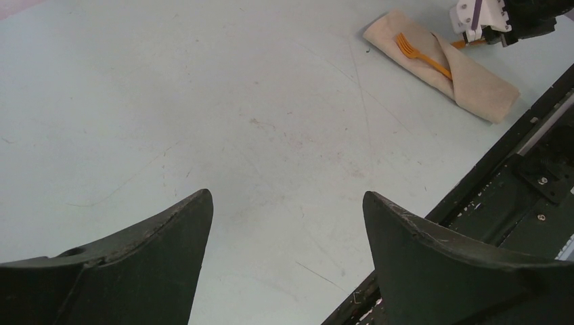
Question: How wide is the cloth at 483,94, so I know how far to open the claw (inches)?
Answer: 3.0 inches

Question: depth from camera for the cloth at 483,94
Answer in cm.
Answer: 44.9 centimetres

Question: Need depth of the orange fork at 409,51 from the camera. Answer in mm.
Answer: 482 millimetres

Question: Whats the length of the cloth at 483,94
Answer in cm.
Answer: 25.3 centimetres

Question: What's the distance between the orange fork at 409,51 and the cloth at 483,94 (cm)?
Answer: 13.3 centimetres

